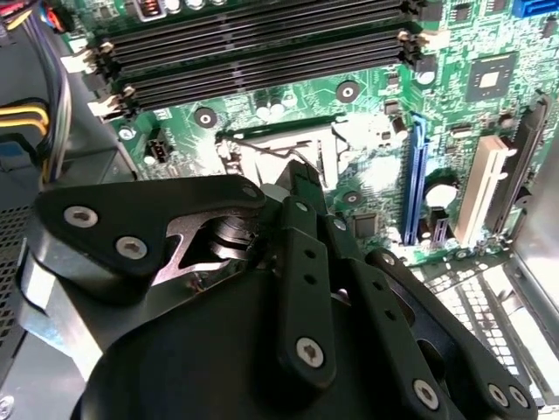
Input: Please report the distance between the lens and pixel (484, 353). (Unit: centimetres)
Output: about 9.3 cm
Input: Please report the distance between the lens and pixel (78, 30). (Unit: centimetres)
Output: about 14.9 cm
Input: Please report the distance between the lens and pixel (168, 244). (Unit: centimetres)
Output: about 9.2 cm
